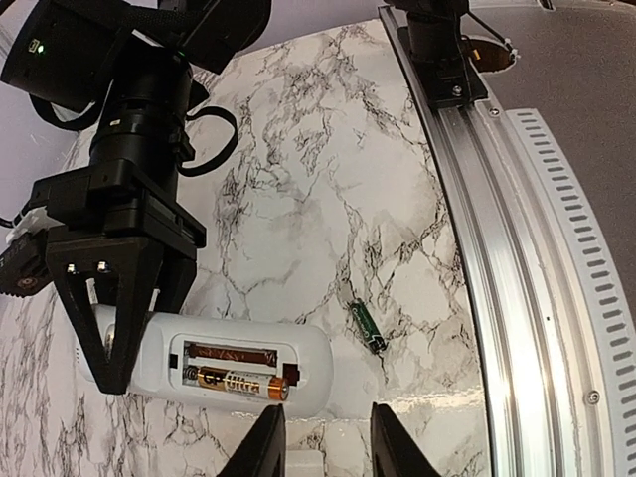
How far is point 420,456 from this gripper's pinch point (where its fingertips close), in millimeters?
37

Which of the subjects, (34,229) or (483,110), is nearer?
(34,229)

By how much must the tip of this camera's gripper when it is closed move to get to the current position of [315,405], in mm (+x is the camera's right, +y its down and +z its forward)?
(-5, 19, 47)

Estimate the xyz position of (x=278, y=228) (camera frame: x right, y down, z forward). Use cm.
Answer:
(-4.2, -1.6, 30.4)

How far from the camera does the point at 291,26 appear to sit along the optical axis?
1.623ft

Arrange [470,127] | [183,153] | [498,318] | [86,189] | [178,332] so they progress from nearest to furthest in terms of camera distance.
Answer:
[86,189]
[178,332]
[183,153]
[498,318]
[470,127]

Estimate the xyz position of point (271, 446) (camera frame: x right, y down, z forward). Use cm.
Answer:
(-1.3, 4.9, 7.2)

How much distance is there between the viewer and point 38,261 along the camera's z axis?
0.505ft

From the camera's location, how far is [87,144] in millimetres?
567

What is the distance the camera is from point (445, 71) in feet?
1.088

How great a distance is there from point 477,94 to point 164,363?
0.364 m

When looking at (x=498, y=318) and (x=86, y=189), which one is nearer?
(x=86, y=189)

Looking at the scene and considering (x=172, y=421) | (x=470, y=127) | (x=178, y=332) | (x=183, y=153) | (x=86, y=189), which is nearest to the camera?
(x=86, y=189)

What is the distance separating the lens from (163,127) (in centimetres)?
16.6

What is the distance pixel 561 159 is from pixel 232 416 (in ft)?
1.185

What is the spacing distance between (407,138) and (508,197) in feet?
0.378

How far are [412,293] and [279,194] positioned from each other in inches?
6.36

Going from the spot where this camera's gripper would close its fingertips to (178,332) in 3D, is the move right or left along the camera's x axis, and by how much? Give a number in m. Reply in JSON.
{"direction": "left", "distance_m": 0.070}

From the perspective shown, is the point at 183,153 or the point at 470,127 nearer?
the point at 183,153

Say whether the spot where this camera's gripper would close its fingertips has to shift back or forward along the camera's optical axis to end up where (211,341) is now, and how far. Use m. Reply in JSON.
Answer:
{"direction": "forward", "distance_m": 0.050}

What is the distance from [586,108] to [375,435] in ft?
1.269

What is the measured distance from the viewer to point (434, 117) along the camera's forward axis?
317mm

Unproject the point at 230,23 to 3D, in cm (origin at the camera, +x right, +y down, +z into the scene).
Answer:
(-5.3, -12.4, 15.4)

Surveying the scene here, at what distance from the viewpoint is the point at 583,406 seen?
161mm

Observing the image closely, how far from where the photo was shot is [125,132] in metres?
0.152

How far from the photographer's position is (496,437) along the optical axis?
0.173 meters

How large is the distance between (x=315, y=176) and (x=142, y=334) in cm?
22.5
